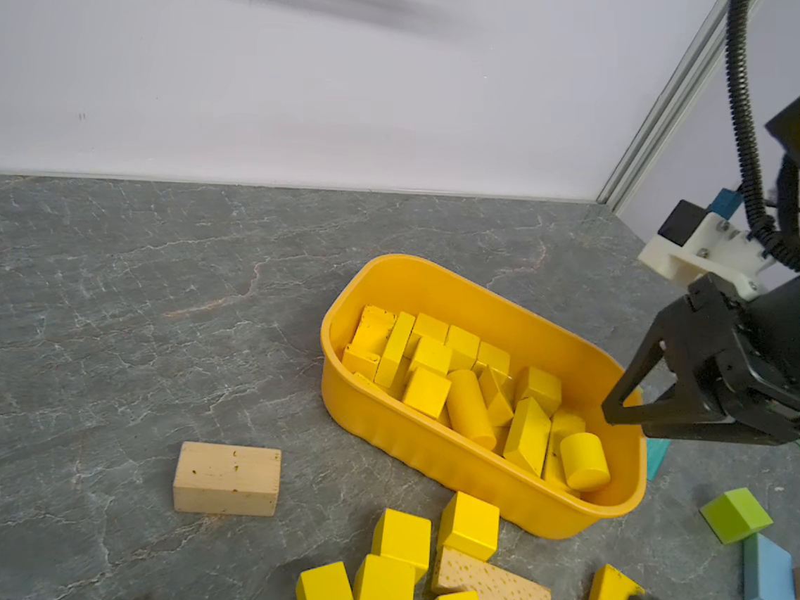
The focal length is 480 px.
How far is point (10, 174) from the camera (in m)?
0.449
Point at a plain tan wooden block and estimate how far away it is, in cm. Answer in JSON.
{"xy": [492, 591], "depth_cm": 29.4}
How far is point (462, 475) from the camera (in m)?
0.323
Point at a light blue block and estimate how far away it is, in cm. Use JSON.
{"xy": [768, 578], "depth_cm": 35.6}
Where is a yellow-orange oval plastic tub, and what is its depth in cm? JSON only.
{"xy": [426, 448], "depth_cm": 32.1}
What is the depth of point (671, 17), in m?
0.657
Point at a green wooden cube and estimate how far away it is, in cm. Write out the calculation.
Location: (736, 515)
Opposite edges: (713, 530), (757, 502)
Apparent size = sqrt((757 - 713)^2 + (530 - 502)^2) = 52 px
Real size ≈ 4.0 cm
Distance = focal length * real size / apparent size = 480 * 4.0 / 52 = 36.9 cm
